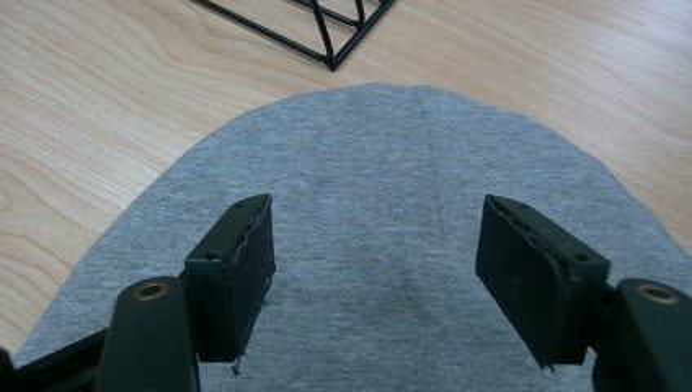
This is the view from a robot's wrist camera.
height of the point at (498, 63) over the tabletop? It's 0.0 inches up.
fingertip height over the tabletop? I'd estimate 1.1 inches.
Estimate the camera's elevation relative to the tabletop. The camera is at 5.1 inches.
